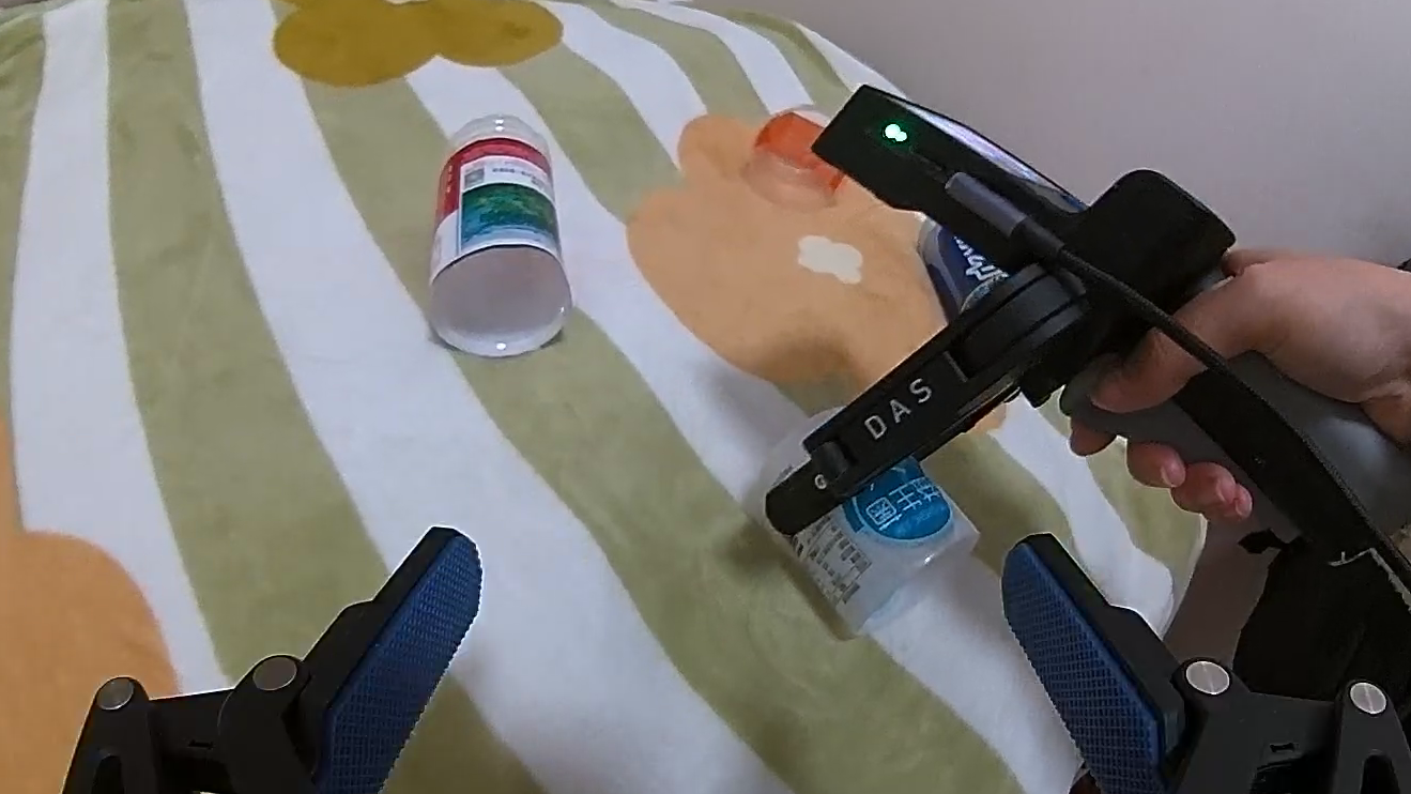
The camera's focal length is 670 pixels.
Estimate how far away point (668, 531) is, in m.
0.251
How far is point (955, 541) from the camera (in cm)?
20.9
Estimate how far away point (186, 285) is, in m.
0.226
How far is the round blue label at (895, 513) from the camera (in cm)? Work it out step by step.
Real size ≈ 2.7 cm
Edge pixels: (872, 531), (935, 485)
Size in the image = √((935 − 872)² + (531 − 485)²) = 78 px
Distance = focal length × real size / size in the image = 670 × 2.7 / 78 = 23.2 cm
